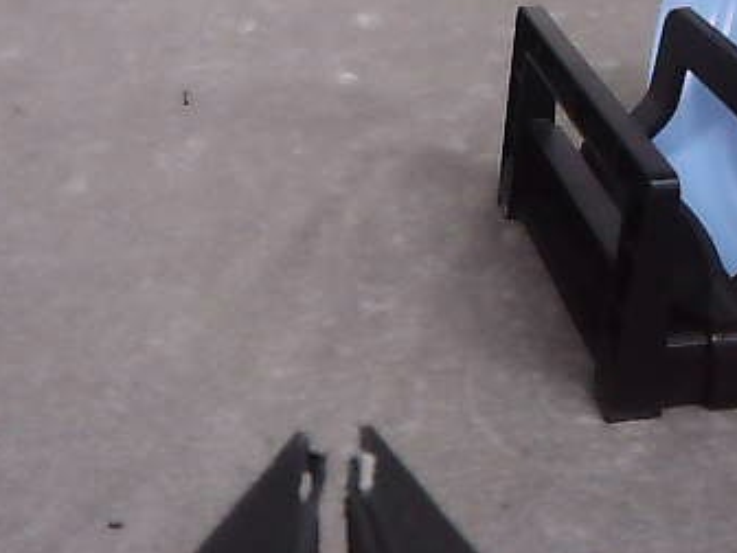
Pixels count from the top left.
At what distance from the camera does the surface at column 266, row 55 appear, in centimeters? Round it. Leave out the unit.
50

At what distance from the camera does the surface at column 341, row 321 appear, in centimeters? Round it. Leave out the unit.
33

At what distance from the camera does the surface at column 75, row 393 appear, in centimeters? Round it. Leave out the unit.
30

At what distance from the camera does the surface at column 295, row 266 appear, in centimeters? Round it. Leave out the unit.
35

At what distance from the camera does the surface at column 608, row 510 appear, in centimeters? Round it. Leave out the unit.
26

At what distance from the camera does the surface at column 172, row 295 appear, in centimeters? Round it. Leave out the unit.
34

